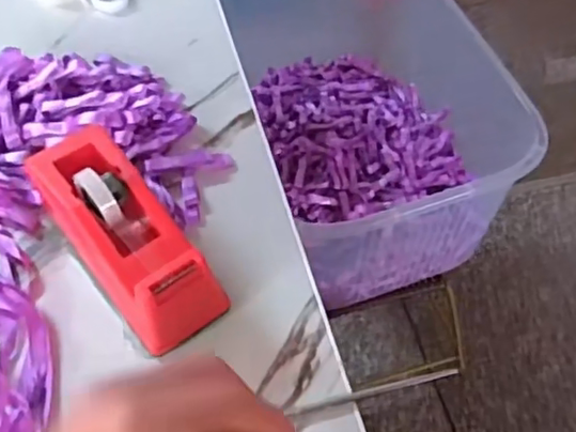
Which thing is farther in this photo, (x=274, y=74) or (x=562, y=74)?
(x=562, y=74)

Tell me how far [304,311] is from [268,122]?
54.8 centimetres

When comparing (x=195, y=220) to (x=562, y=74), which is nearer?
(x=195, y=220)

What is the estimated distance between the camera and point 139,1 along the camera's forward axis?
65.9cm

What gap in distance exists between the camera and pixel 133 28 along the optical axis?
636 mm

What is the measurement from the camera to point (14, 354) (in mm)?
422

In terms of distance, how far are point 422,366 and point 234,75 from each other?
0.785m

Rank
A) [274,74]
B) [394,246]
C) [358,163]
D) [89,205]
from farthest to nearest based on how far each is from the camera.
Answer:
[274,74]
[358,163]
[394,246]
[89,205]

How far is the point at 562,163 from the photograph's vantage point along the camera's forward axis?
1776mm

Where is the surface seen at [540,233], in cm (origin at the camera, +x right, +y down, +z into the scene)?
(56.8, 4.0, 141.5)

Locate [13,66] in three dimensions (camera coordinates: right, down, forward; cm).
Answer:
(-23.2, -12.6, 55.3)

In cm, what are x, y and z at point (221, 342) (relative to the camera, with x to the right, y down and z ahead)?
(-4.4, 8.5, 43.0)

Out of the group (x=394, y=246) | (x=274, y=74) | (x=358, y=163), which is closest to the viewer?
(x=394, y=246)

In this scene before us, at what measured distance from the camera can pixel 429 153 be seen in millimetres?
923

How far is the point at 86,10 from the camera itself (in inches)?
25.57

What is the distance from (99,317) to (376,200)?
491 mm

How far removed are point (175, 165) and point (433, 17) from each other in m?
0.587

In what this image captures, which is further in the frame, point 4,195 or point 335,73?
point 335,73

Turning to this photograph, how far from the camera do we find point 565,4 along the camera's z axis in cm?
196.2

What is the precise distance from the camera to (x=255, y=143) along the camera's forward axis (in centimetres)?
53.8

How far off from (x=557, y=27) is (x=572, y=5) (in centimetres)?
7.5

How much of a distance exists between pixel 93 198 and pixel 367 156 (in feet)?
1.785

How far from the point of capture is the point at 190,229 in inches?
19.11
